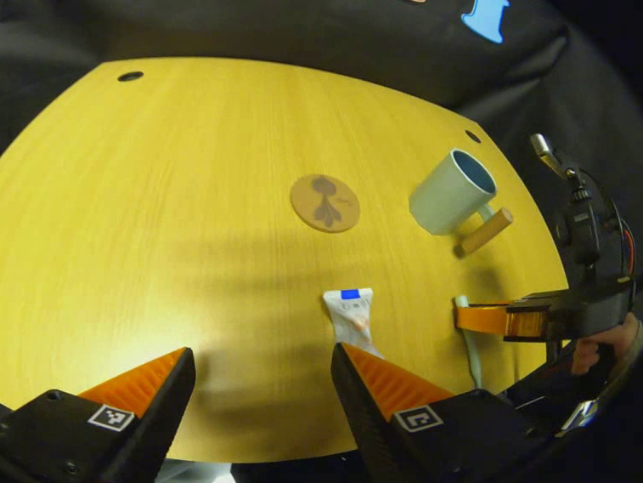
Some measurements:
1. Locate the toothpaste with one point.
x=352, y=321
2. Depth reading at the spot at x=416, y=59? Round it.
The spot at x=416, y=59 sits about 52 centimetres away.
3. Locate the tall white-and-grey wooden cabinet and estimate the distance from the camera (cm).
I don't see the tall white-and-grey wooden cabinet anywhere in the frame.
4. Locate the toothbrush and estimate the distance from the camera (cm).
x=470, y=344, 28 centimetres
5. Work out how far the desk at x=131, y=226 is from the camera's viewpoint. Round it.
Looks like 22 centimetres.
